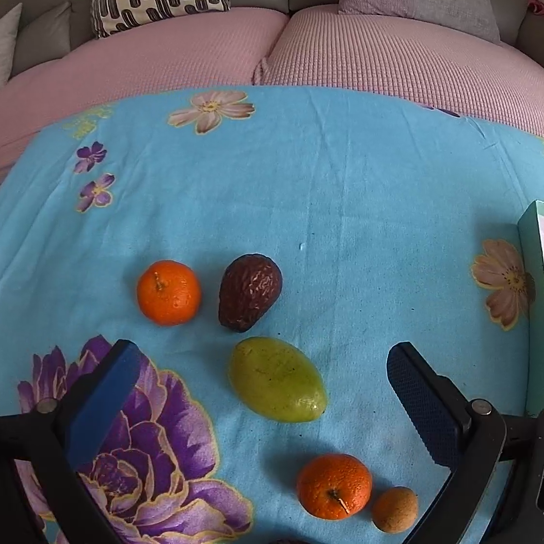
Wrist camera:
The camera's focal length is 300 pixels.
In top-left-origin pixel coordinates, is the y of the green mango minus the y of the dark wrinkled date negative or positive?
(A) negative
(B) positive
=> B
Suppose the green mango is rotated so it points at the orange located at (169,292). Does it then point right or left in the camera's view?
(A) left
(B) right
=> A
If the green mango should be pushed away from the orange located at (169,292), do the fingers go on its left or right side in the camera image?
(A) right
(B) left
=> B
